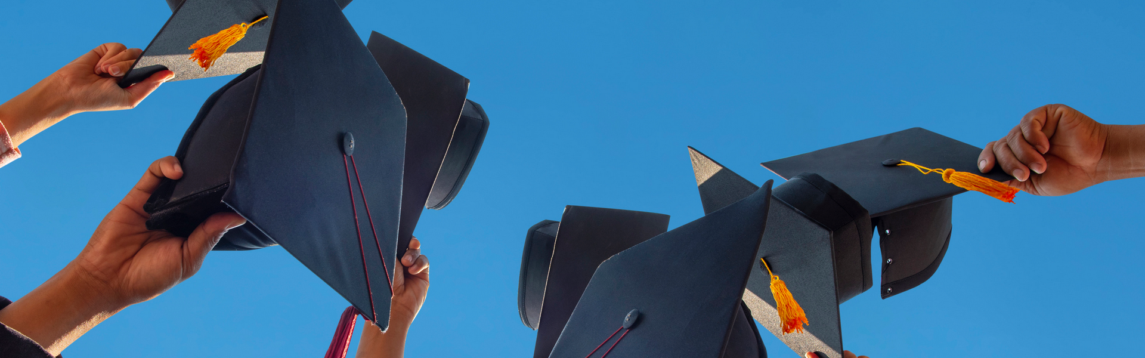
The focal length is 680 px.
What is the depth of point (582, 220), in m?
0.83
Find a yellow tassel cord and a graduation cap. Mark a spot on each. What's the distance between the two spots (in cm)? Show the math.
Yellow tassel cord: at (971, 181), depth ~ 76.9 cm
Graduation cap: at (430, 129), depth ~ 74.8 cm
Gap in the image plane ~ 61.3 cm
Depth gap = 76.9 - 74.8 = 2.1 cm
Distance = sqrt(gap in the image plane**2 + depth gap**2) = sqrt(61.3**2 + 2.1**2) = 61.3 cm
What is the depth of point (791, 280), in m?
0.75
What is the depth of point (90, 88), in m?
0.70
